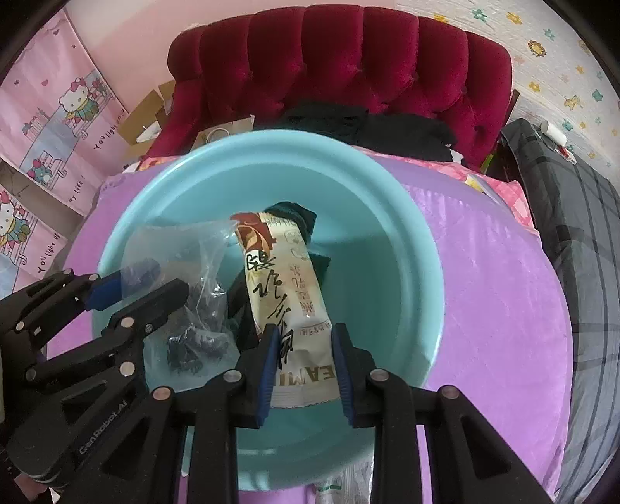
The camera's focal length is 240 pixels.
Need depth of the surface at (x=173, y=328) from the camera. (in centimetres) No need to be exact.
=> 13 cm
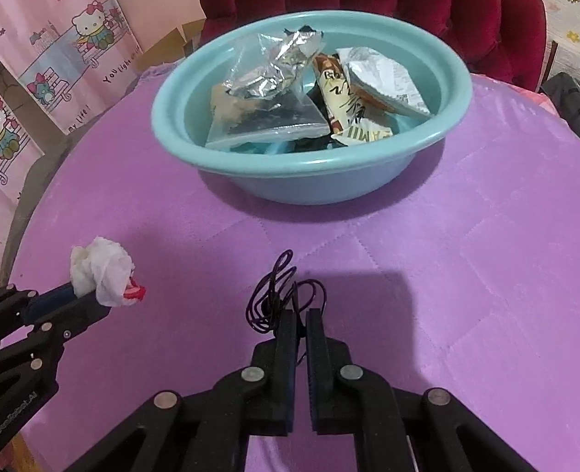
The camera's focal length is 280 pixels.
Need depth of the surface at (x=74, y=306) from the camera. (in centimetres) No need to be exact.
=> 12 cm
